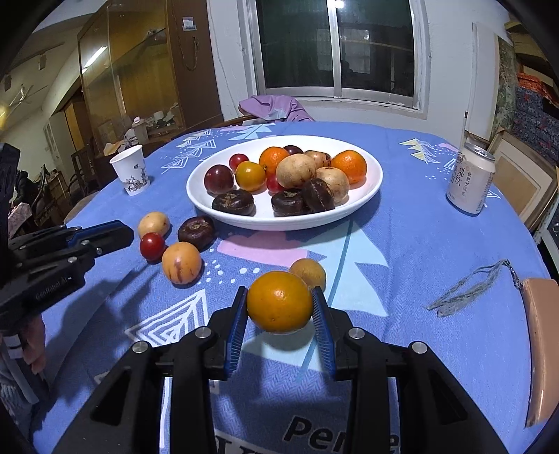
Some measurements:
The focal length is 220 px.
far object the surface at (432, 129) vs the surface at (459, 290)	the surface at (432, 129)
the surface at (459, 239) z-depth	187 millimetres
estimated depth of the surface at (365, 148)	382 millimetres
